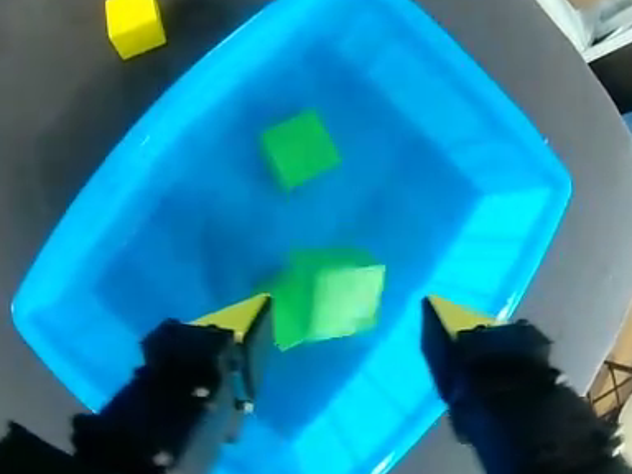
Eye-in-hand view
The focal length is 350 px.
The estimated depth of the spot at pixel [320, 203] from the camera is 18.8 cm.
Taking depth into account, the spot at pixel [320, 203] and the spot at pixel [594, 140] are 26.1 cm apart.
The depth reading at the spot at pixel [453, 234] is 20.0 cm.
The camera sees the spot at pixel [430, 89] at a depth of 16.1 cm.
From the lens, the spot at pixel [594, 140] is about 23.3 cm away.
